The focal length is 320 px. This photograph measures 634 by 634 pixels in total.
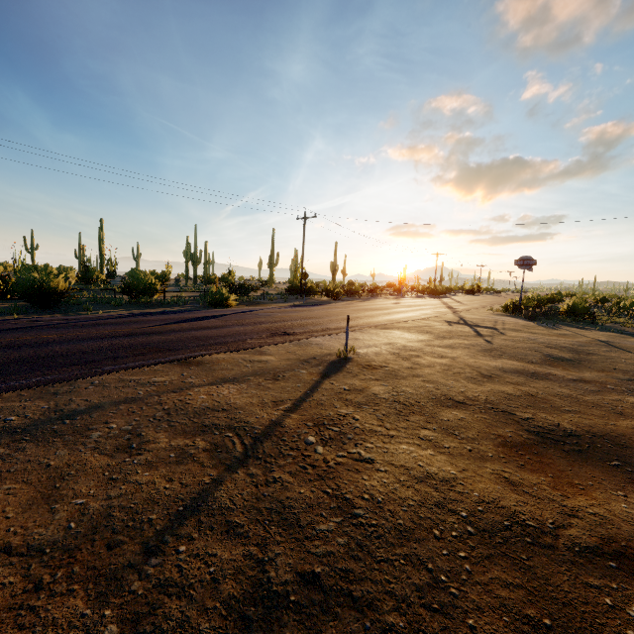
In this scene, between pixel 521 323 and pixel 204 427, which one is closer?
pixel 204 427

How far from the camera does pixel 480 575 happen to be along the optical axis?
2.43 meters

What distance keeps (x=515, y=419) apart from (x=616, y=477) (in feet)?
4.81

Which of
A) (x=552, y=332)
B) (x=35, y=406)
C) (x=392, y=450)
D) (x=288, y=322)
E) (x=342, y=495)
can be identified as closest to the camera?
(x=342, y=495)

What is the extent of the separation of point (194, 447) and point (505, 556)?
326cm

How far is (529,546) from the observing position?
9.03 ft

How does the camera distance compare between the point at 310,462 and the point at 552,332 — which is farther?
the point at 552,332

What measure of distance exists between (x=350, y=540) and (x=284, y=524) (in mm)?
562

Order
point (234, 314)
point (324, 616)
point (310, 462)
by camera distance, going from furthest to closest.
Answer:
point (234, 314) → point (310, 462) → point (324, 616)

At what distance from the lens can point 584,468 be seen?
4.14 m

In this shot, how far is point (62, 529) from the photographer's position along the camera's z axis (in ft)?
8.28

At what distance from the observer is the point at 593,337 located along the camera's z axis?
15.5 meters

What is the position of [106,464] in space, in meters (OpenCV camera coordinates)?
(-2.23, 1.56, 3.36)

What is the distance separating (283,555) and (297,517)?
0.40 m

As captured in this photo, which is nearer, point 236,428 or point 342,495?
point 342,495

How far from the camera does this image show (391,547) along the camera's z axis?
2.58 m

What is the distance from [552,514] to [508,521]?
0.54m

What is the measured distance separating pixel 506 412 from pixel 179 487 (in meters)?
5.31

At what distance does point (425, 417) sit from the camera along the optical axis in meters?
5.14

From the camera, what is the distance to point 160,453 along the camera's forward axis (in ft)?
11.8

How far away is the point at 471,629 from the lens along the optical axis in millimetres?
2039

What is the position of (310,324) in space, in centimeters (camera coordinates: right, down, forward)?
(-27, 31, 1334)

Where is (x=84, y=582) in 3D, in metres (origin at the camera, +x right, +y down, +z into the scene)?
(-1.56, 1.78, 2.13)
